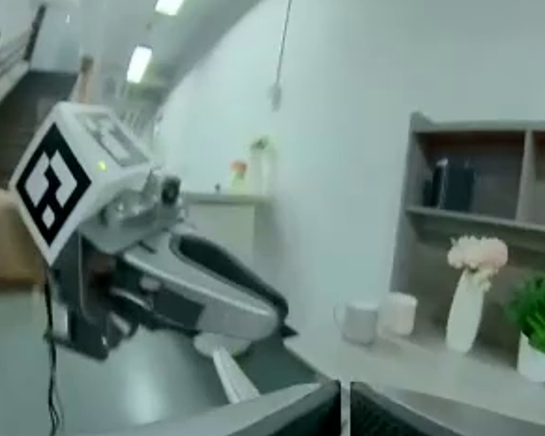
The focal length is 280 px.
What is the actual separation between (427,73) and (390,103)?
6.63 inches

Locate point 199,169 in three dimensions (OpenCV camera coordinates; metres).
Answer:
(-0.661, -0.438, 2.619)

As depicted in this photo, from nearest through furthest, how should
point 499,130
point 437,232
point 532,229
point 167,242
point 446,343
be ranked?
point 167,242 → point 532,229 → point 499,130 → point 446,343 → point 437,232

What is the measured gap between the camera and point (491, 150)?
580 mm

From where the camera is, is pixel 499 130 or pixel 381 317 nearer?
pixel 499 130

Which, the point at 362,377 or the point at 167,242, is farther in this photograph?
the point at 362,377

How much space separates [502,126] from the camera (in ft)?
1.624

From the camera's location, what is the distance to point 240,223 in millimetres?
1247

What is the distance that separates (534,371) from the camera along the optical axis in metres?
0.376

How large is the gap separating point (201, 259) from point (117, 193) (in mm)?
83

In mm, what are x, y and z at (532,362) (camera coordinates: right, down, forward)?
(531, 301, 381)

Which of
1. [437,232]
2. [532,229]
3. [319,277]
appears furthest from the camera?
[319,277]

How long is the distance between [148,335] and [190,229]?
146.5 centimetres

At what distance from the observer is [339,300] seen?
3.648 feet

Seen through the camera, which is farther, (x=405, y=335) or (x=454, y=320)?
(x=405, y=335)

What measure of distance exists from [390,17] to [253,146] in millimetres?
934

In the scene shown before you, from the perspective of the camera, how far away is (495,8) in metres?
0.571

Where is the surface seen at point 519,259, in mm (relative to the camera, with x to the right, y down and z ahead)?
(600, 90, 519)

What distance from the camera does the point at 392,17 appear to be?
0.903 metres

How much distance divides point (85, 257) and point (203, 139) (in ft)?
8.454

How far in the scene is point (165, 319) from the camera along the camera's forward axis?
160 mm

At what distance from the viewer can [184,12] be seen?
2767 millimetres

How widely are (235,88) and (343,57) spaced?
3.715ft
